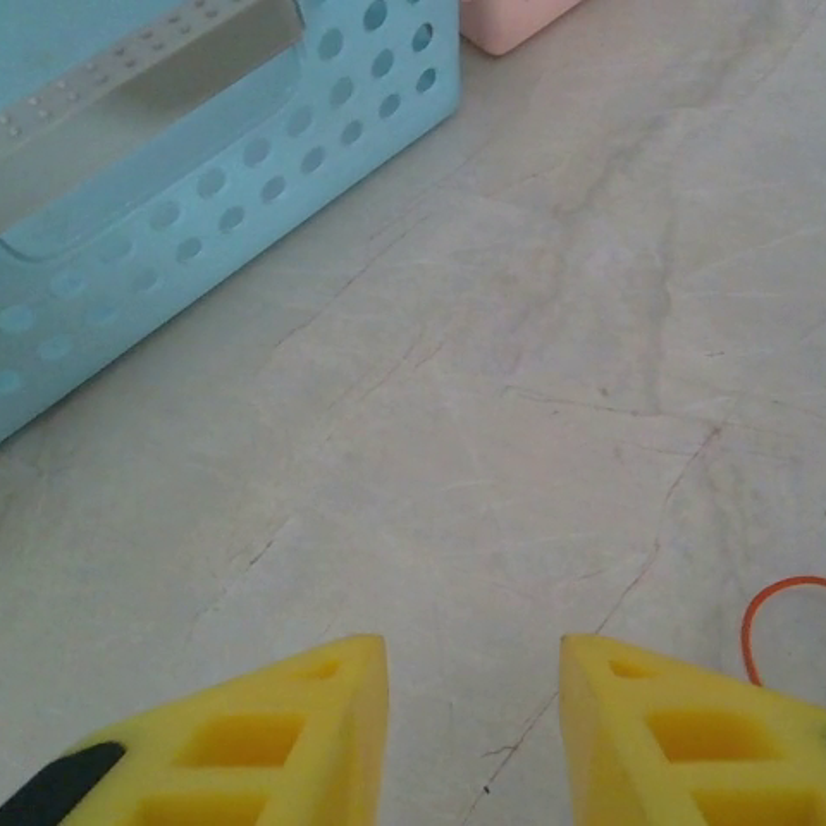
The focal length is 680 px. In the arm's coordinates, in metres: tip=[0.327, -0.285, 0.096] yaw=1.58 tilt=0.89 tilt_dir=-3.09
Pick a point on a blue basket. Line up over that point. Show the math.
Blue basket: at (54, 267)
Spot straight below the gripper: (487, 695)
Error right in the picture ≈ -0.099 m
Error up in the picture ≈ 0.092 m
Picture right, in the arm's axes = (cos(yaw), sin(yaw)) = (cos(1.58), sin(1.58)) = (-0.009, 1.000)
Picture up, in the arm's axes = (-sin(yaw), cos(yaw)) = (-1.000, -0.009)
Move = error right × picture right + error up × picture up = -0.099 × (-0.009, 1.000) + 0.092 × (-1.000, -0.009) = (-0.091, -0.100) m
Target = tip + move = (0.327, -0.285) + (-0.091, -0.100) = (0.236, -0.385) m
Length of the move = √((-0.091)² + (-0.100)²) = 0.135 m
Lined up before moving (within 0.02 m)? 0.135 ≥ 0.02, so no
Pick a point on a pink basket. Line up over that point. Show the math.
Pink basket: at (498, 24)
Spot straight below the gripper: (487, 695)
Error right in the picture ≈ 0.007 m
Error up in the picture ≈ 0.204 m
Picture right, in the arm's axes = (cos(yaw), sin(yaw)) = (cos(1.58), sin(1.58)) = (-0.009, 1.000)
Picture up, in the arm's axes = (-sin(yaw), cos(yaw)) = (-1.000, -0.009)
Move = error right × picture right + error up × picture up = 0.007 × (-0.009, 1.000) + 0.204 × (-1.000, -0.009) = (-0.204, 0.005) m
Target = tip + move = (0.327, -0.285) + (-0.204, 0.005) = (0.123, -0.280) m
Length of the move = √((-0.204)² + 0.005²) = 0.204 m
Lined up before moving (within 0.02 m)? 0.204 ≥ 0.02, so no
